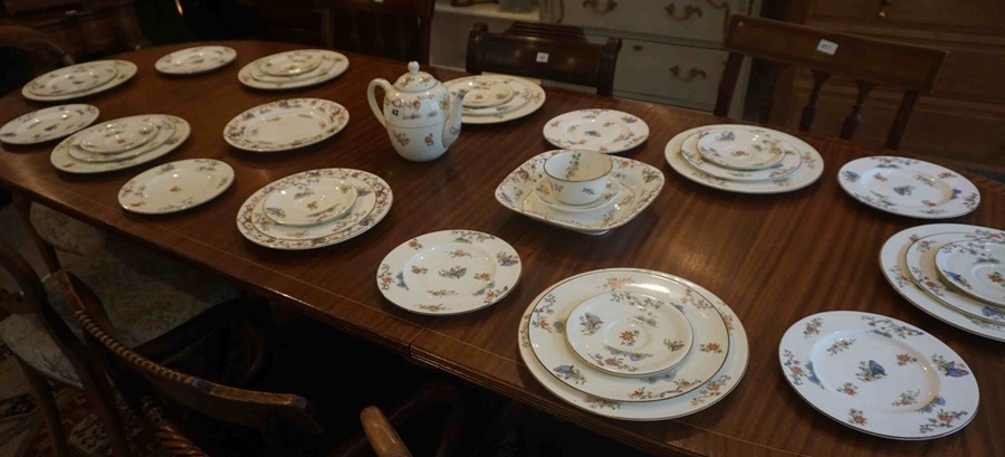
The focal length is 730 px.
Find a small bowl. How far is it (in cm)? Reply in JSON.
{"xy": [577, 175], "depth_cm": 116.7}
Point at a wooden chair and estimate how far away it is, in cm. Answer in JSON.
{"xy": [829, 64], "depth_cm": 141.0}
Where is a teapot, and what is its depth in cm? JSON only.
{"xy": [418, 114], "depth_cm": 124.3}
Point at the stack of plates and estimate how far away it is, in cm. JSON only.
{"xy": [634, 344], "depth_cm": 89.1}
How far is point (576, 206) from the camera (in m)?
1.118
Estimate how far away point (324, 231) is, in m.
1.116
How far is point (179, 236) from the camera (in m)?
1.145
